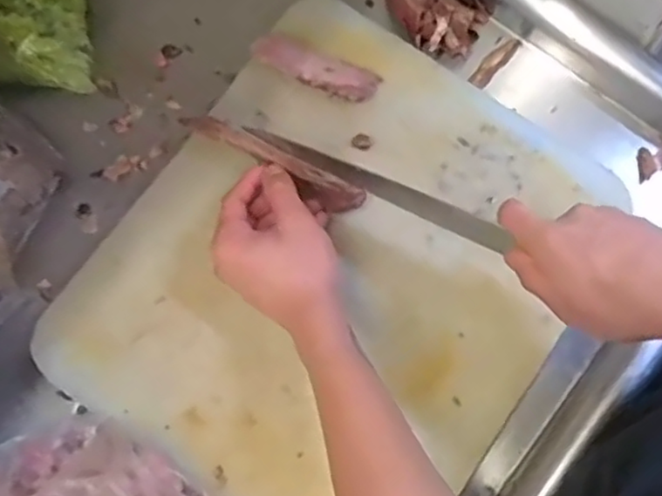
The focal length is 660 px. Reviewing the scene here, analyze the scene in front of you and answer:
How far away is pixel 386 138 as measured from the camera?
1.823ft

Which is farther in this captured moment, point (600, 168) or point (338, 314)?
point (600, 168)

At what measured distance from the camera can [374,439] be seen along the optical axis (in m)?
0.391

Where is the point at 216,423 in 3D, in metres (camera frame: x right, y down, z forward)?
(-0.085, 0.133, 0.525)

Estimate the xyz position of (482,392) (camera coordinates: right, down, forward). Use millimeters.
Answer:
(119, 113, 511)

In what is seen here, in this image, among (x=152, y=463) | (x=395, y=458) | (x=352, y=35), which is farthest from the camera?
(x=352, y=35)

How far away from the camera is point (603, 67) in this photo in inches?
21.48

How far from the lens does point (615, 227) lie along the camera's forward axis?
0.382 meters

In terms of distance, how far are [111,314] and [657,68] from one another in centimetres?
49.2

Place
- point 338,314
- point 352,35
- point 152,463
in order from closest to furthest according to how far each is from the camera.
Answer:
point 338,314, point 152,463, point 352,35

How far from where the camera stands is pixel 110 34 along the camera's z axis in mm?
621

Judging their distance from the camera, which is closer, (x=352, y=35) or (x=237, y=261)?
(x=237, y=261)

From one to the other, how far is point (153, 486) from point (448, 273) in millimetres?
269

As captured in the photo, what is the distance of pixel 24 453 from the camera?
50.9 cm

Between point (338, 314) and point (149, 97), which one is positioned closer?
point (338, 314)

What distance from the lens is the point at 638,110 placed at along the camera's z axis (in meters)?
0.546

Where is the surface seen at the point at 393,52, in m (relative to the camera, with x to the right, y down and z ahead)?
(0.054, -0.168, 0.562)

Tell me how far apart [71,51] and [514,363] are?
461 mm

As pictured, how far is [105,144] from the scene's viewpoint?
605 mm

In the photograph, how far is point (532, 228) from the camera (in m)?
0.412

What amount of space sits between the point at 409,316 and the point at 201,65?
0.966 ft

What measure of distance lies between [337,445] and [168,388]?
0.599ft

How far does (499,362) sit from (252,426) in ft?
0.646
